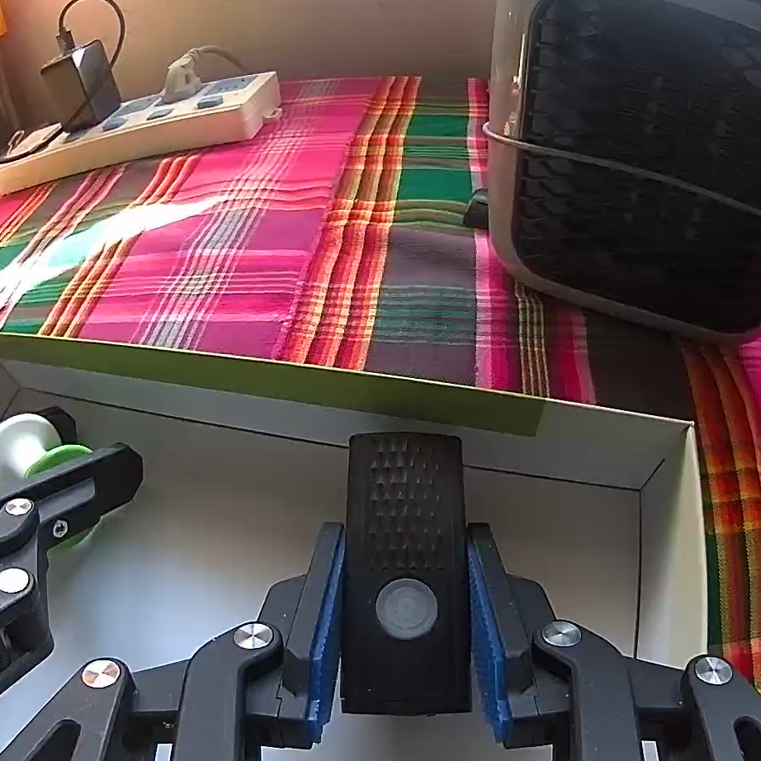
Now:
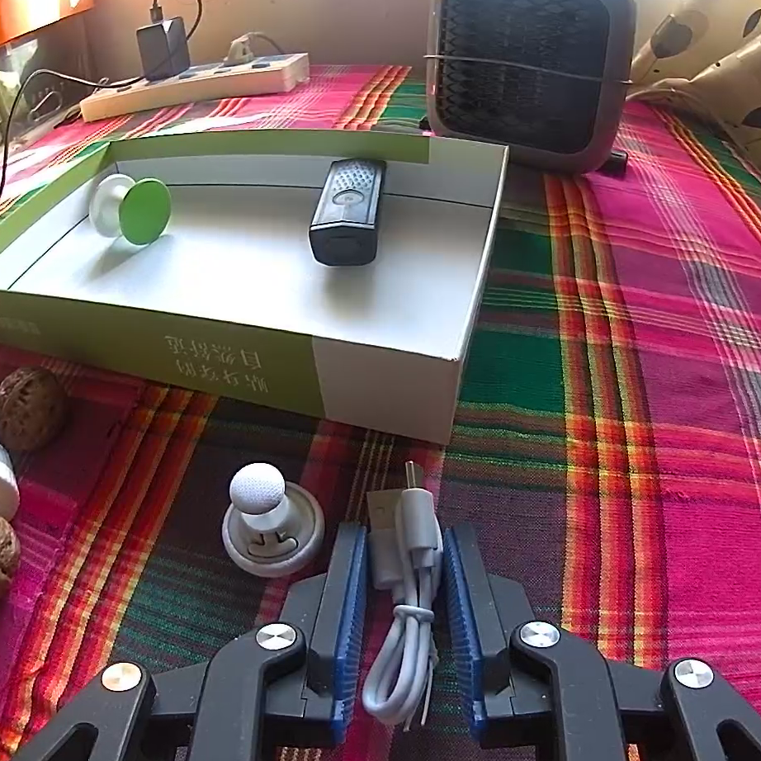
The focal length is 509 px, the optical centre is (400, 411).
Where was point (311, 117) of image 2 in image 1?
[291, 201]
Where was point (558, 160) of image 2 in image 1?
[713, 337]
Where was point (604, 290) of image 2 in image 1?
out of view
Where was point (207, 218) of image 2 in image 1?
[143, 517]
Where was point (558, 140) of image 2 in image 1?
[718, 311]
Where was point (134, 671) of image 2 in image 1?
on the gripper
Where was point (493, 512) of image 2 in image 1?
out of view
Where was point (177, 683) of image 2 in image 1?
on the gripper
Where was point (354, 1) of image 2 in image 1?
out of view
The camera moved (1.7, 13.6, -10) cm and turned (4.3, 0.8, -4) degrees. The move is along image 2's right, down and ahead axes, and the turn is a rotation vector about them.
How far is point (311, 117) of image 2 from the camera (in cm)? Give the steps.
In image 1: (291, 201)
Lens distortion: too large to triangulate
Depth by eye ≈ 33.9 cm
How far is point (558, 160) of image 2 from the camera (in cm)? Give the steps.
In image 1: (713, 337)
Lens distortion: too large to triangulate
Depth by eye ≈ 25.5 cm
